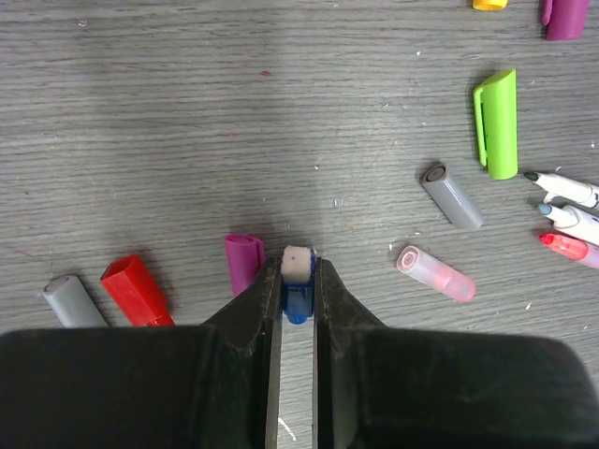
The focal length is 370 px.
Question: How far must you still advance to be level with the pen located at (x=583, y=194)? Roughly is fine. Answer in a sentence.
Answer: The gripper's remaining advance to be level with the pen located at (x=583, y=194) is 3cm.

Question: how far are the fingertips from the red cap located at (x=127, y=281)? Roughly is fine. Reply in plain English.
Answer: Straight-line range from the fingertips to the red cap located at (x=127, y=281): 6cm.

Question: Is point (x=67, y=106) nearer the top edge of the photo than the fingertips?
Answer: Yes.

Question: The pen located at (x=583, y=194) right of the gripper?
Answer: yes

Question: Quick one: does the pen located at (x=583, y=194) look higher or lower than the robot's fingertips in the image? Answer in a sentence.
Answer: The pen located at (x=583, y=194) is higher in the image.

